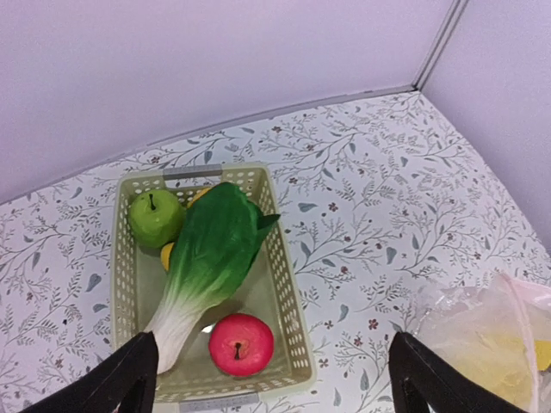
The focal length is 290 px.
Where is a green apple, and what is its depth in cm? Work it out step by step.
Pixel: (157, 214)
Opposite edges: (157, 189), (157, 248)
Size in pixels = 248 - 189 = 59 px
Real size ≈ 7.7 cm
Distance = focal length × real size / size in pixels = 290 × 7.7 / 59 = 37.8 cm
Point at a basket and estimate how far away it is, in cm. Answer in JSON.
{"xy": [269, 296], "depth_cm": 38.4}
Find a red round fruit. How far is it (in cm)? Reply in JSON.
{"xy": [242, 339], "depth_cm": 29.2}
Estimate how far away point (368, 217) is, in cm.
48.2
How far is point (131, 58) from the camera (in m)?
0.363
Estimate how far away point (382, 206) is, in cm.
49.9
